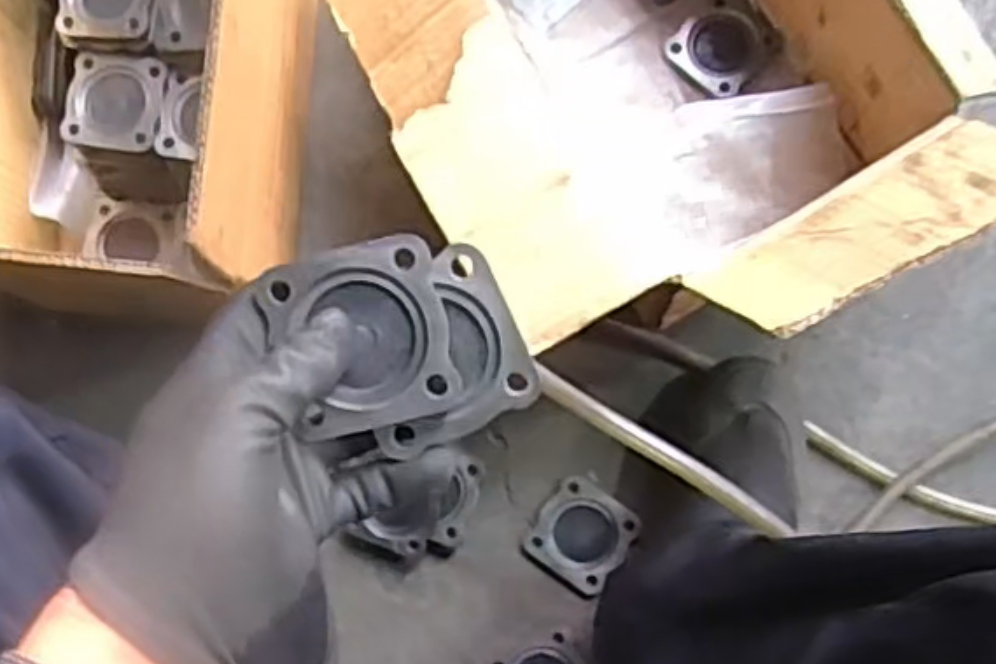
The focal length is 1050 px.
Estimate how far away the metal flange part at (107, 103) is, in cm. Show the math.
Edges: (64, 102), (164, 102)
Actual span ≈ 6.9 cm
Span in pixels = 164 - 64 = 100 px
Depth = focal length · actual span / span in pixels = 1050 · 6.9 / 100 = 72.5 cm
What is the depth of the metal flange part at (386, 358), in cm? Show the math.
Edges: (399, 234), (399, 443)
Actual span ≈ 8.0 cm
Span in pixels = 443 - 234 = 209 px
Depth = focal length · actual span / span in pixels = 1050 · 8.0 / 209 = 40.2 cm
